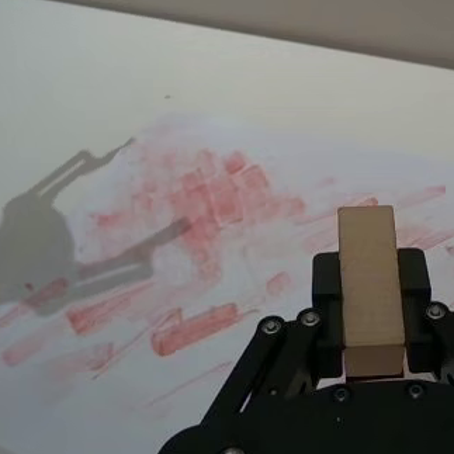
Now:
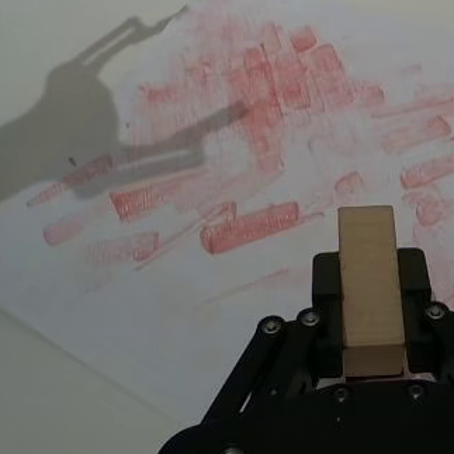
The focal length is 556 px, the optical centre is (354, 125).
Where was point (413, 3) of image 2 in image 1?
[326, 126]
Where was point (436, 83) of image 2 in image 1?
[347, 192]
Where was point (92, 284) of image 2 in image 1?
[51, 396]
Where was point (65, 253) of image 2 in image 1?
[25, 370]
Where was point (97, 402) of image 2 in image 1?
out of view
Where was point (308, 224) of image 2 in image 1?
[245, 320]
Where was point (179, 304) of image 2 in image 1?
[133, 403]
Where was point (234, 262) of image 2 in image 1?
[181, 360]
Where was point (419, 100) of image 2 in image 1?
[333, 207]
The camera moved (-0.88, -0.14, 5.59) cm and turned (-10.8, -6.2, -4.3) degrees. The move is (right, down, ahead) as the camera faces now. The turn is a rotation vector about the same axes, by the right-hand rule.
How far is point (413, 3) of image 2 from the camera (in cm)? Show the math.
Match in image 1: (326, 126)
Lens distortion: small
Corrected for the turn = (326, 126) rotated by (10.8, 6.2, 4.3) degrees = (390, 20)
Shift in x = 390 - 413 = -23 px
Pixels from centre = 390 - 354 = 36 px
Depth = (focal length · move right - pixels from centre · move ahead) / shift = (556 · (-0.88) - 36 · 5.59) / (-23) = (-489.28 - 201.24) / (-23) = -690.52 / (-23) = 30.0 cm
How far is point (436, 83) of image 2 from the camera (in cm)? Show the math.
Match in image 1: (347, 192)
Lens distortion: small
Corrected for the turn = (347, 192) rotated by (10.8, 6.2, 4.3) degrees = (406, 88)
Shift in x = 406 - 436 = -30 px
Pixels from centre = 406 - 354 = 52 px
Depth = (focal length · move right - pixels from centre · move ahead) / shift = (556 · (-0.88) - 52 · 5.59) / (-30) = (-489.28 - 290.68) / (-30) = -779.96 / (-30) = 26.0 cm
